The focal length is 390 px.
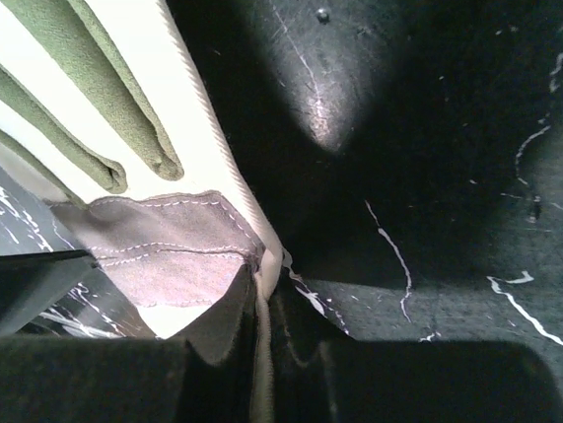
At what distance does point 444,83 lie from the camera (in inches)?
3.01

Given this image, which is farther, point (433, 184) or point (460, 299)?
point (460, 299)

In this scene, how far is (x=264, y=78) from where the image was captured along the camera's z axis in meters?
0.093

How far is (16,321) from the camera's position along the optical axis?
184 millimetres

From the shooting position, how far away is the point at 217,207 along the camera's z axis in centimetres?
12.3

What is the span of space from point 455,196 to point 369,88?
0.033 metres

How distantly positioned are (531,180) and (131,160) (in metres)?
0.107

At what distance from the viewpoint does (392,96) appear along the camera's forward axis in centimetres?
8.3

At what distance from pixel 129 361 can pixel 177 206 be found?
0.338ft

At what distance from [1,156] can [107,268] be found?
0.072 meters

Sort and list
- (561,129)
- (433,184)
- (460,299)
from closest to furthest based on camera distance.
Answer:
(561,129), (433,184), (460,299)

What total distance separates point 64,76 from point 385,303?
0.392 ft

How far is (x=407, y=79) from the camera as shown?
0.259 feet

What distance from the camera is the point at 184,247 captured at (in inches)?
6.00

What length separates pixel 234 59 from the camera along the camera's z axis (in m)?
0.093

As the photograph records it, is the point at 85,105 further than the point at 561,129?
Yes

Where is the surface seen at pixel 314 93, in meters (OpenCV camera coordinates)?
(0.007, -0.027, 0.090)

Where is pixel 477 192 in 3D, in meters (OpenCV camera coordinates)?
(0.045, -0.004, 0.089)

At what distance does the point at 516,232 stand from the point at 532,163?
20 mm

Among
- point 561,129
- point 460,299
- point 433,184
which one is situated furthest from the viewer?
point 460,299

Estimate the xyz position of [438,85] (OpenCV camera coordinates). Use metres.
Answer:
(0.031, -0.025, 0.077)

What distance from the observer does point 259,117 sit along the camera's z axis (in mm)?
102
